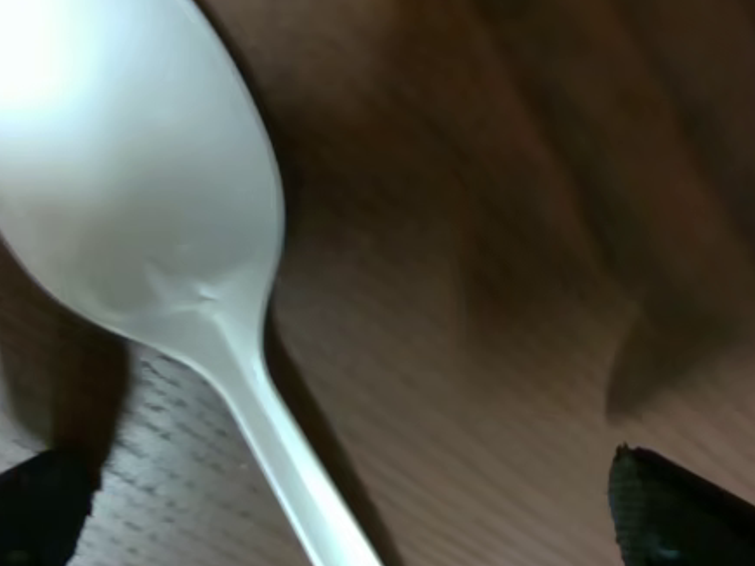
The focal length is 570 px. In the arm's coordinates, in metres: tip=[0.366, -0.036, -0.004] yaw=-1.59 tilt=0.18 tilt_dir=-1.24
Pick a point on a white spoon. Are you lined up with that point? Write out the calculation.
White spoon: at (103, 122)
Spot straight below the gripper: (328, 450)
Gap right in the image ≈ -0.029 m
Gap up in the image ≈ 0.058 m
Image right, in the arm's axes = (cos(yaw), sin(yaw)) = (cos(-1.59), sin(-1.59)) = (-0.019, -1.000)
Image up, in the arm's axes = (-sin(yaw), cos(yaw)) = (1.000, -0.019)
Move = gap right × image right + gap up × image up = -0.029 × (-0.019, -1.000) + 0.058 × (1.000, -0.019) = (0.059, 0.028) m
Target = tip + move = (0.366, -0.036) + (0.059, 0.028) = (0.425, -0.008) m
Distance to move = √(0.059² + 0.028²) = 0.065 m
Lined up (within 0.02 m)? 0.065 ≥ 0.02, so no
